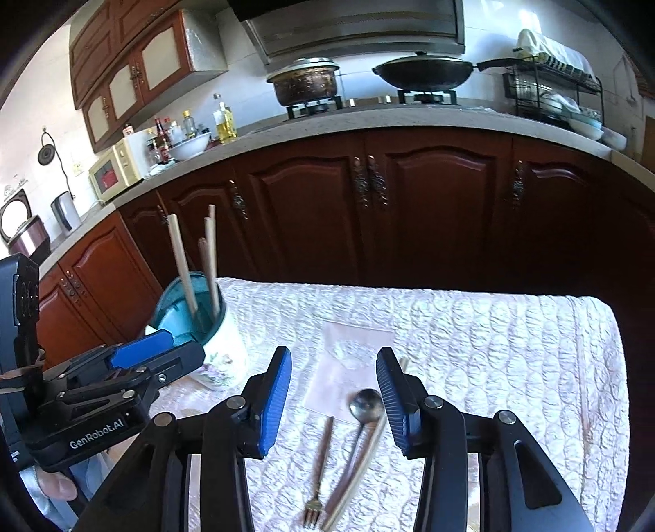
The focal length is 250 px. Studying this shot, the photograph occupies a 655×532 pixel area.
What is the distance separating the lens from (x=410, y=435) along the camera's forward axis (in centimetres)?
7.0

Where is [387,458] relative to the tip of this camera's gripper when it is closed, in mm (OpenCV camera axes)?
(63, 150, 102)

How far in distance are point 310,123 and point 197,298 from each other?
498mm

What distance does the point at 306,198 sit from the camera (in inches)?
28.04

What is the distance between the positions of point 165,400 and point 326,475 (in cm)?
29.0

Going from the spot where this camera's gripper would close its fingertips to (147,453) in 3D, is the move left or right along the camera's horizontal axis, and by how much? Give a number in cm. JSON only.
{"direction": "left", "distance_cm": 5.9}

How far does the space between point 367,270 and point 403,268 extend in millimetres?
118

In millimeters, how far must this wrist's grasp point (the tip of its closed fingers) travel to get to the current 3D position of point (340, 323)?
230

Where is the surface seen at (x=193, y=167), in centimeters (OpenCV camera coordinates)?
(-45.5, -41.0, 67.6)

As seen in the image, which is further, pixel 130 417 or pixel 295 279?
pixel 295 279

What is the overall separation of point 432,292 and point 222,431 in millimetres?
325

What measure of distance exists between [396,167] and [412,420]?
64.6cm

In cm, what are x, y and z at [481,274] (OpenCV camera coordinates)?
(49.8, -5.5, 72.5)

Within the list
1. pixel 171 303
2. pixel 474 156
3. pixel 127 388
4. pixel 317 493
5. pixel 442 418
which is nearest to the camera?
pixel 442 418

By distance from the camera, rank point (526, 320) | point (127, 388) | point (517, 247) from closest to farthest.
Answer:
point (127, 388) → point (526, 320) → point (517, 247)

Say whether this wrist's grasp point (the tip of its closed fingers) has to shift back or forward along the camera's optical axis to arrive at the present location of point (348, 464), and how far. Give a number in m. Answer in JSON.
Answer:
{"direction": "forward", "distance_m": 0.106}

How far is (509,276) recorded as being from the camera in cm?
69.3

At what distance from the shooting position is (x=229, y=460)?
2.11 inches

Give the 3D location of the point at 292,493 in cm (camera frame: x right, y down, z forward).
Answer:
(-4.2, 22.8, 21.5)

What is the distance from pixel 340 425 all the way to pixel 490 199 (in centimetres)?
66.3

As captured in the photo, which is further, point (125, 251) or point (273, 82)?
point (125, 251)

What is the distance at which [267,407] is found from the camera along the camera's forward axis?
0.080 meters

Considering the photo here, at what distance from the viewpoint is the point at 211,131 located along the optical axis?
96.5 cm

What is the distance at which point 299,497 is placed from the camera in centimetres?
21.1

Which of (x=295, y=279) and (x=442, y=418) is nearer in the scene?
(x=442, y=418)

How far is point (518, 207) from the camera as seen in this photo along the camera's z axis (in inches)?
21.41

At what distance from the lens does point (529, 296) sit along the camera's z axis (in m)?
0.286
